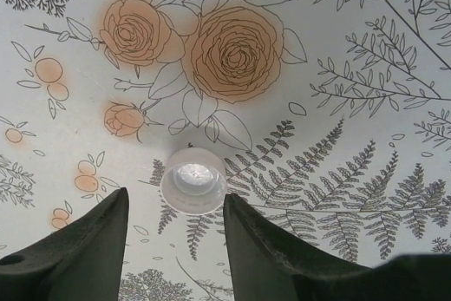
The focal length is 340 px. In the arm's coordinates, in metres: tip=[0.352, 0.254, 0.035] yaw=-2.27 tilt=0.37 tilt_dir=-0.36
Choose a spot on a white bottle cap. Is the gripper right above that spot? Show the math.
White bottle cap: pixel (193, 186)
Going straight down, the gripper lands at: (179, 179)
Gap right in the image ≈ 0.007 m
Gap up in the image ≈ -0.003 m
Image right, in the arm's axes = (cos(yaw), sin(yaw)) = (cos(-2.27), sin(-2.27)) = (-0.644, -0.765)
Image up, in the arm's axes = (-sin(yaw), cos(yaw)) = (0.765, -0.644)
Move = gap right × image right + gap up × image up = 0.007 × (-0.644, -0.765) + (-0.003) × (0.765, -0.644) = (-0.007, -0.003) m
New position = tip + move = (0.352, 0.254) + (-0.007, -0.003) = (0.345, 0.251) m
Distance to move = √((-0.007)² + (-0.003)²) = 0.008 m
Lined up (within 0.02 m)? 0.008 < 0.02, so yes
